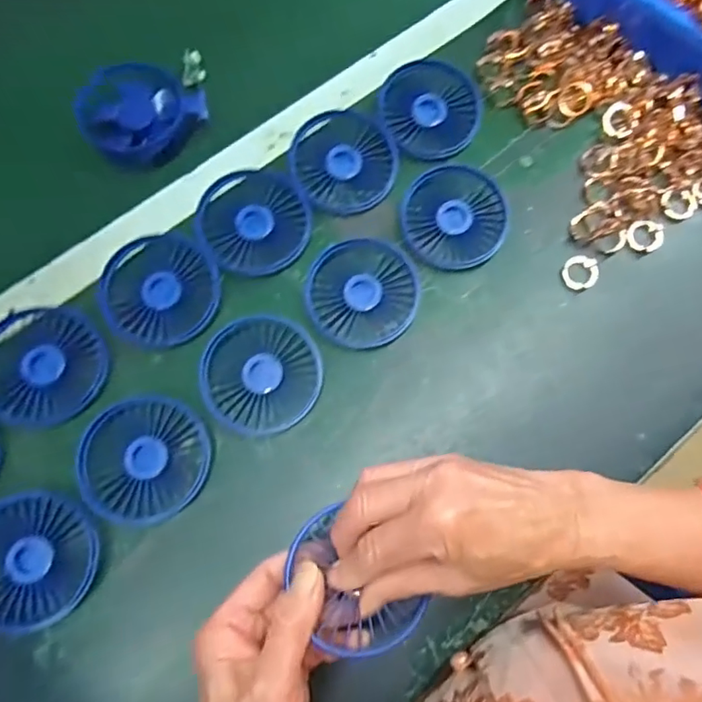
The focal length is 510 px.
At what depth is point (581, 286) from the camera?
39.9 centimetres

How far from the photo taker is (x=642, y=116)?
1.381ft

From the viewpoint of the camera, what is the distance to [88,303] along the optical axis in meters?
0.424

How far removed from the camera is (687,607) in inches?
9.12

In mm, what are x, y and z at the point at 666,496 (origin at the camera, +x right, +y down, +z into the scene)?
(185, 85, 271)

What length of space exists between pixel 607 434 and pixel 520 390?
7.6 centimetres

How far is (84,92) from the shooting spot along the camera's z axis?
1.602 feet

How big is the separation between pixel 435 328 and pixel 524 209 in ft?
0.427

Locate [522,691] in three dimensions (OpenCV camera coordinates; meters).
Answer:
(0.081, 0.159, 0.223)

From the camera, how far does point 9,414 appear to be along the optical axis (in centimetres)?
40.1

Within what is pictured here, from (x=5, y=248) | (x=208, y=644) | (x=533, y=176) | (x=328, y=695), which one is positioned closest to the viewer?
(x=208, y=644)

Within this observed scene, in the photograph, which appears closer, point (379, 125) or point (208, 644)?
point (208, 644)

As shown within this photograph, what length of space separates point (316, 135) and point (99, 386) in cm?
26.2

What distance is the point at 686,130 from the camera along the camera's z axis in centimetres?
41.7

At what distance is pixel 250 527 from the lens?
1.267ft

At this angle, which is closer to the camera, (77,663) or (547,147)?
(77,663)

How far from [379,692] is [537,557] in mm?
173

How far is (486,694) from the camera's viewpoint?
0.237 m

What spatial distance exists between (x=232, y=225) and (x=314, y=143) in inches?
3.85

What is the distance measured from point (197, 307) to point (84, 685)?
10.63 inches

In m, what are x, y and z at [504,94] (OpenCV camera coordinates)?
(0.141, -0.229, 0.451)

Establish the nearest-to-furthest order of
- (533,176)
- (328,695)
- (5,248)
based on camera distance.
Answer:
1. (328,695)
2. (533,176)
3. (5,248)

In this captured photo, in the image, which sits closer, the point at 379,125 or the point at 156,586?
the point at 156,586
